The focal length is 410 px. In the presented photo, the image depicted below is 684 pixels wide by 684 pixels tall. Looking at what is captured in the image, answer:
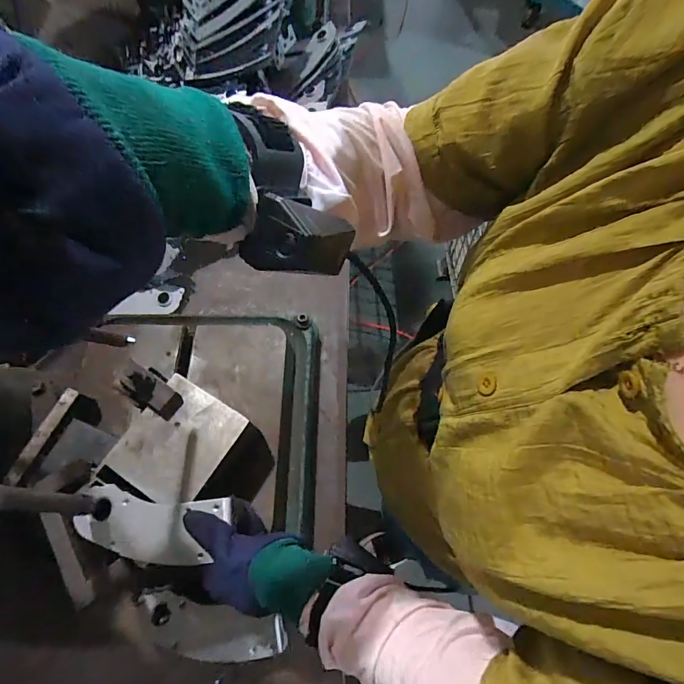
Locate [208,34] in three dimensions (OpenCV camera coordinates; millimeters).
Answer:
(-238, -551, 742)

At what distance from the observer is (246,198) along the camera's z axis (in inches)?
7.48

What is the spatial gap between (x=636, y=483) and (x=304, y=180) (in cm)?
21.6

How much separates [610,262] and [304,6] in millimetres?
1246

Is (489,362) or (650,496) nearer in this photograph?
(650,496)

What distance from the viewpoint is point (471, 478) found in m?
0.250

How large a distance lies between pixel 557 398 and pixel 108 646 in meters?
0.625

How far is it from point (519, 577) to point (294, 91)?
2.884 feet

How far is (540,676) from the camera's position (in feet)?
0.862

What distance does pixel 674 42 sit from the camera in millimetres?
183

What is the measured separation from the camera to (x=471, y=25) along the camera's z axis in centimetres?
223.5

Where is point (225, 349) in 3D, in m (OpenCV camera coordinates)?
(-0.171, 0.012, 0.612)

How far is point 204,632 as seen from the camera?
496 millimetres

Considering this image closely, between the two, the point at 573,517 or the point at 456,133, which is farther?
the point at 456,133

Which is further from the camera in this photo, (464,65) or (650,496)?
(464,65)

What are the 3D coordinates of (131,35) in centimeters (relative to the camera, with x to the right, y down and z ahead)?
(-57.5, -83.7, 113.0)

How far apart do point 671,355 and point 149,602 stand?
1.979ft

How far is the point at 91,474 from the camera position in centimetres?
46.5

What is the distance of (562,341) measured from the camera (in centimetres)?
21.9

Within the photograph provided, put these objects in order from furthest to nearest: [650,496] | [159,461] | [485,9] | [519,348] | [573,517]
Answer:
1. [485,9]
2. [159,461]
3. [519,348]
4. [573,517]
5. [650,496]

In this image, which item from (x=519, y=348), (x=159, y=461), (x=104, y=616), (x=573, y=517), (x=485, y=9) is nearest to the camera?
(x=573, y=517)

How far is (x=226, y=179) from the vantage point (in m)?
0.179

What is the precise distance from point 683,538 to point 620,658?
0.064 m
